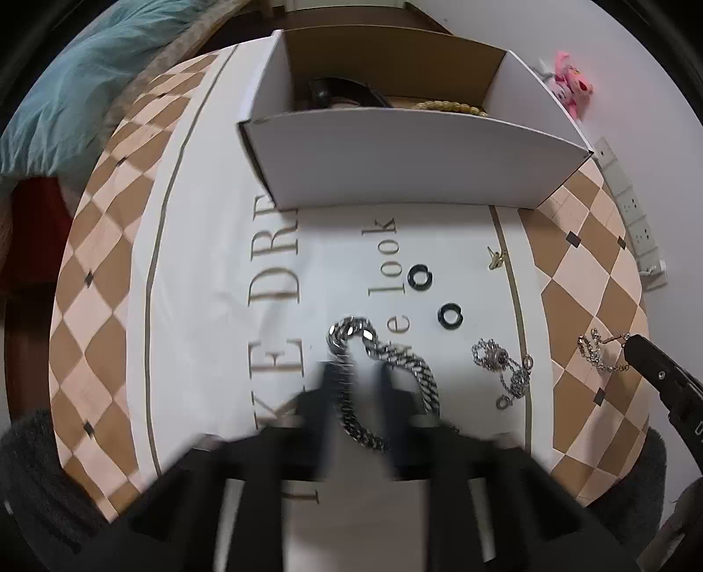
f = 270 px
### how far away is pixel (204, 434) from the white cardboard box at (396, 167)
17.3 centimetres

### Give me the direct distance from pixel (567, 409) to pixel (190, 302).
24.6 centimetres

### is the white cardboard box at (396, 167) further away than 7 centimetres from cam
Reply YES or NO.
YES

### Pixel (333, 430) from pixel (181, 341), distance?
9.8 centimetres

### Quick sanity check: pixel (567, 409) more than 6 centimetres out from the camera? Reply YES or NO.
YES

### Guess how far pixel (371, 83) is from the lens.
16.5 centimetres

### Along the viewing direction, how far away is pixel (204, 434)?
11.9 centimetres

